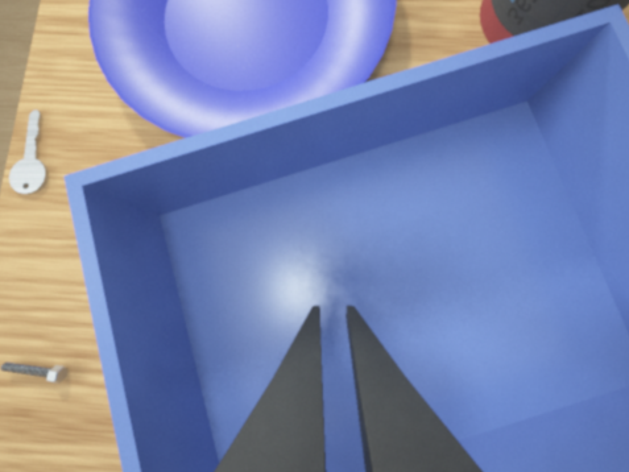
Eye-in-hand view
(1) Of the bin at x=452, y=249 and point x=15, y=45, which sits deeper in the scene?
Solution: Point x=15, y=45.
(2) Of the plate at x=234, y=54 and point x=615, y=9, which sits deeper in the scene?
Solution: The plate at x=234, y=54.
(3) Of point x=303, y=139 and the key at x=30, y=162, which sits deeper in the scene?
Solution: The key at x=30, y=162.
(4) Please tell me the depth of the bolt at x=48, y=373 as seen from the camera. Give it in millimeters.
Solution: 180 mm.
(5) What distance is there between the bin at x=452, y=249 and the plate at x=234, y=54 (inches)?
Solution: 6.8 in.
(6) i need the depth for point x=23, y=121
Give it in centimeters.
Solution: 20.9 cm.
